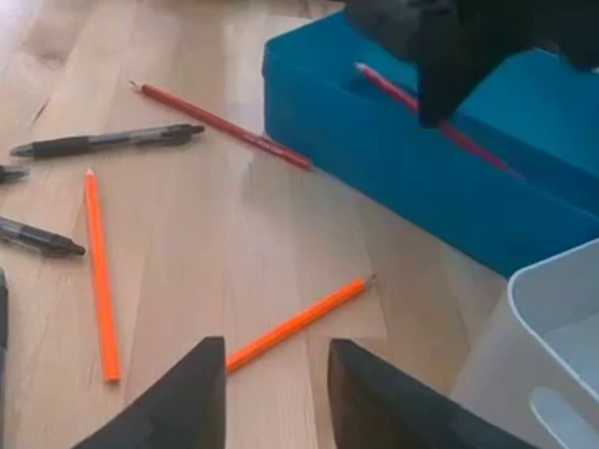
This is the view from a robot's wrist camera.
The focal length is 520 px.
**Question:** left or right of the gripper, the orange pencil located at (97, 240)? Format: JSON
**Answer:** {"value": "left"}

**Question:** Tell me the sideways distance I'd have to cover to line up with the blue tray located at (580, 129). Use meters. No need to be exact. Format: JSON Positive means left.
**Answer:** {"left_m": -0.27}

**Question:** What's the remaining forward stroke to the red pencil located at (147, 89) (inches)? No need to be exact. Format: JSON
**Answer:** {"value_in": 15}

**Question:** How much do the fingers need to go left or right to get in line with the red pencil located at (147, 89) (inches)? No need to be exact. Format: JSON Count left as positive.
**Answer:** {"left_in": 3}

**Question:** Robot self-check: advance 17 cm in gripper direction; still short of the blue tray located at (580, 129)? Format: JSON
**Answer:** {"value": true}

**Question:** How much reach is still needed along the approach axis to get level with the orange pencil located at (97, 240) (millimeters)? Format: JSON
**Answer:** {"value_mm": 213}

